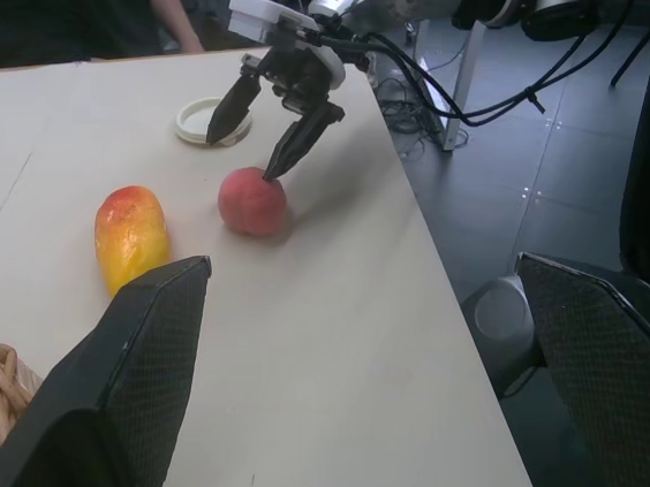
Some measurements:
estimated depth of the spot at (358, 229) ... 15.3 inches
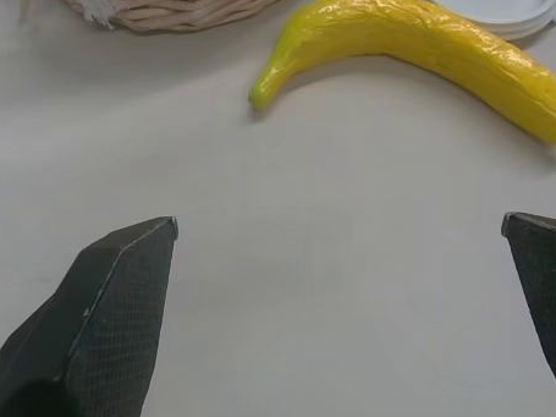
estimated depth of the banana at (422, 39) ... 9.0 inches
